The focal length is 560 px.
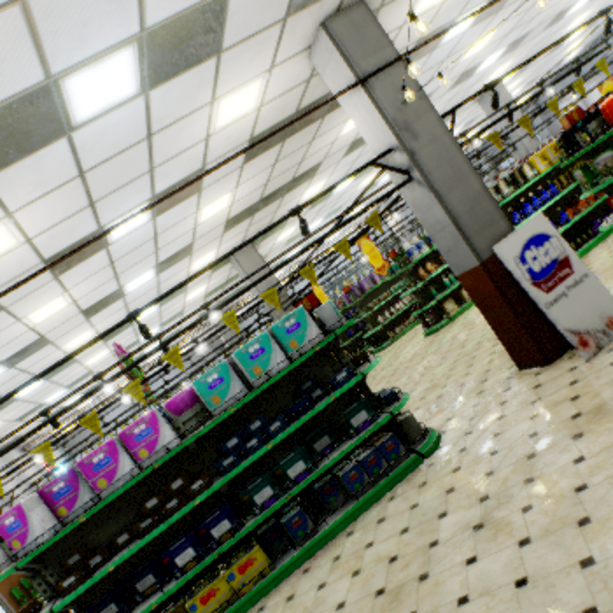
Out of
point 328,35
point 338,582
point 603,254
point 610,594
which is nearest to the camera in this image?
point 610,594

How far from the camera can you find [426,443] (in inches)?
267

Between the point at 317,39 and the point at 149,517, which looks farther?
the point at 317,39

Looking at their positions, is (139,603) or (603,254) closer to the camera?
(139,603)

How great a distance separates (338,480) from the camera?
667cm

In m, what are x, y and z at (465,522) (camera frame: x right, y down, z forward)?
(1.38, 1.89, 4.64)

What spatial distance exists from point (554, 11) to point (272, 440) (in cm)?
1426

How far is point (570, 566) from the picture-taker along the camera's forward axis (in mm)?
3309

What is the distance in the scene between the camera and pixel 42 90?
4.91 metres

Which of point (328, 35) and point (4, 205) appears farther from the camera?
point (328, 35)

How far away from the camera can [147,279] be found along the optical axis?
12437mm

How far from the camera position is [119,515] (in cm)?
624

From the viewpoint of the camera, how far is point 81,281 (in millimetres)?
9675

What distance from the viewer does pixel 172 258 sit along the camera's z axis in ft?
40.1

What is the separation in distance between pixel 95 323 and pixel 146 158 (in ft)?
21.7

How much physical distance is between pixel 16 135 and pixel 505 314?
5.69 meters

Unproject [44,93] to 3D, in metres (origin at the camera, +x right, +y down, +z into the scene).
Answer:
(-2.17, -1.72, 4.96)

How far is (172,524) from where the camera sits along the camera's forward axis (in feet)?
20.8

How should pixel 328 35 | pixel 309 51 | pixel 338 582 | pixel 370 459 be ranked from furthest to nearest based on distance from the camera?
pixel 309 51 > pixel 328 35 > pixel 370 459 > pixel 338 582

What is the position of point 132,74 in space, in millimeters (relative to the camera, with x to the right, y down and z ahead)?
(-1609, -2091, 5550)

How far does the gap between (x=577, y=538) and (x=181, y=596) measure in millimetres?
4599

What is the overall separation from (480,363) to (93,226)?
6319 millimetres

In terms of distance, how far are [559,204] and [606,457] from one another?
32.3ft
